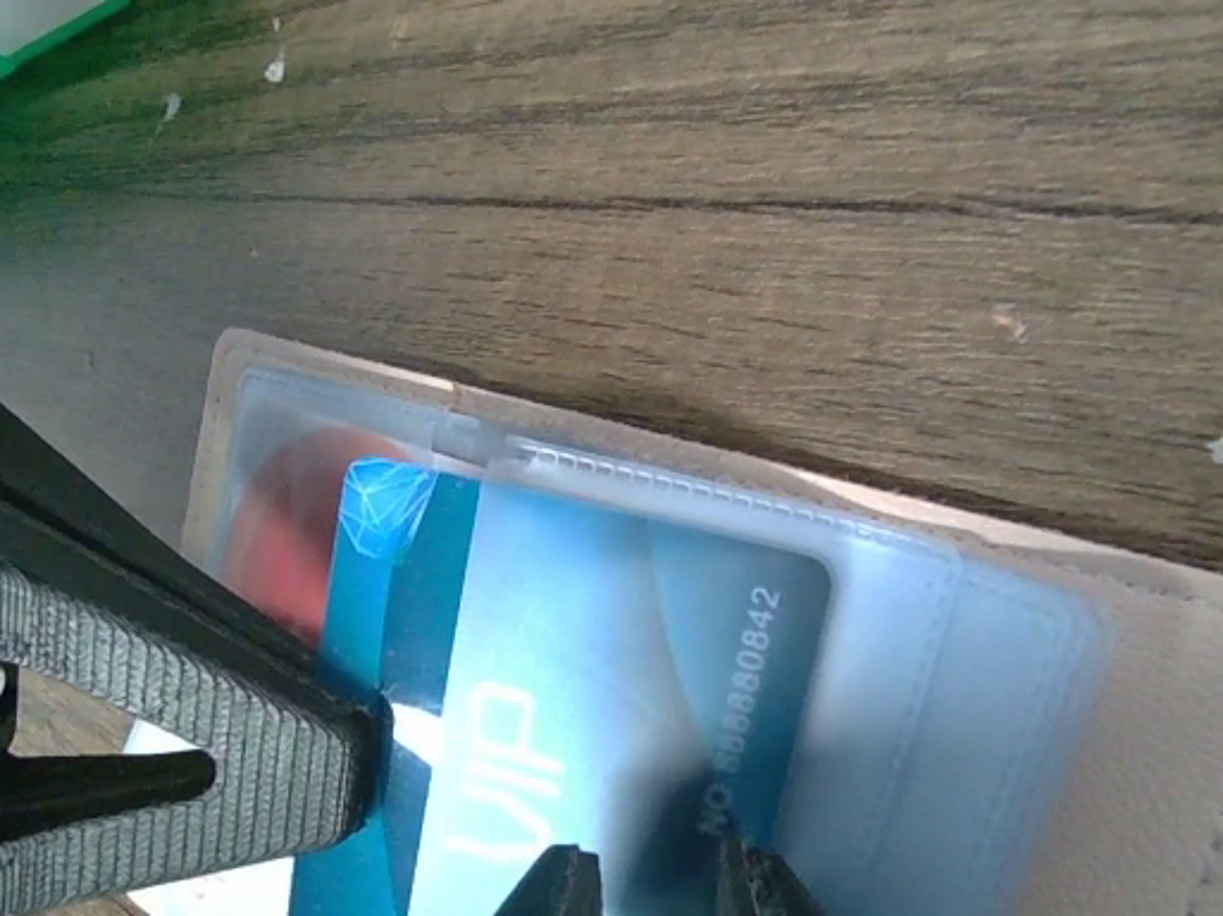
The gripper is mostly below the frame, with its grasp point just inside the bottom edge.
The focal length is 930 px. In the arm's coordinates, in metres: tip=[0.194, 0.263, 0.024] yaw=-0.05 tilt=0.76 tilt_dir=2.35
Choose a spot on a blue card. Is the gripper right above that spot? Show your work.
Blue card: at (485, 783)
Spot straight below the gripper: (688, 891)
Error right in the image ≈ -0.023 m
Error up in the image ≈ 0.010 m
Image right, in the arm's axes = (cos(yaw), sin(yaw)) = (cos(-0.05), sin(-0.05)) = (0.999, -0.050)
Image up, in the arm's axes = (-sin(yaw), cos(yaw)) = (0.050, 0.999)
Move = error right × image right + error up × image up = -0.023 × (0.999, -0.050) + 0.010 × (0.050, 0.999) = (-0.022, 0.011) m
New position = tip + move = (0.194, 0.263) + (-0.022, 0.011) = (0.172, 0.274) m
Length of the move = √((-0.022)² + 0.011²) = 0.025 m
Lined up (within 0.02 m)? 0.025 ≥ 0.02, so no
